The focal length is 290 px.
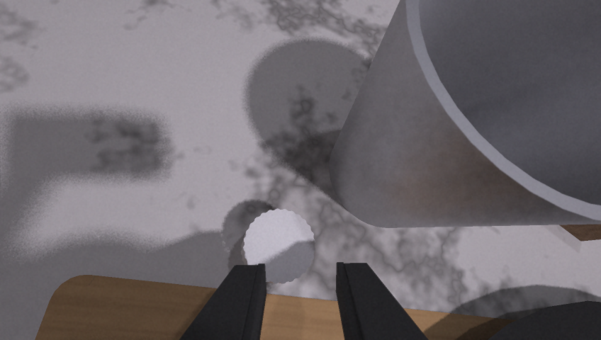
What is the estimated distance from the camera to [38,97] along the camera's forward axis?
12.4 centimetres

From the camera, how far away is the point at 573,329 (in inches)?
4.94

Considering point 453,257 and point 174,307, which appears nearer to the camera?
point 174,307

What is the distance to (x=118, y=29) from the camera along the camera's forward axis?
5.61 inches

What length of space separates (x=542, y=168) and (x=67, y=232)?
0.557 feet

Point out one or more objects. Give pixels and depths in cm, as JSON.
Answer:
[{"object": "cup", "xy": [502, 92], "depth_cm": 11.2}, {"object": "cap", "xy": [279, 245], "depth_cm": 10.3}]

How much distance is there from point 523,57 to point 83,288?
17.5 cm

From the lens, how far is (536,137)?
4.10 inches

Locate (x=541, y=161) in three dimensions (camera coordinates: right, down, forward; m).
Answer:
(0.081, -0.003, 0.100)

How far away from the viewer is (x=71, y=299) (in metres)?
0.10

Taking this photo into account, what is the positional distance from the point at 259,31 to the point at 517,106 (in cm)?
12.7

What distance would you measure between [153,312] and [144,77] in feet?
0.33

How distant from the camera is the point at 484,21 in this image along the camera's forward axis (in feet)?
0.33

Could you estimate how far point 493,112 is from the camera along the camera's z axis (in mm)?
117

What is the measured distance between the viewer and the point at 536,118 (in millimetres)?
105

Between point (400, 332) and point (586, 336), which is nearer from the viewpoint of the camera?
point (400, 332)

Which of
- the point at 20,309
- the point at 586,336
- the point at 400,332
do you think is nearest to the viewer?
the point at 400,332

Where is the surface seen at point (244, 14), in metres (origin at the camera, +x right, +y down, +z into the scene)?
(-0.031, -0.086, 0.163)
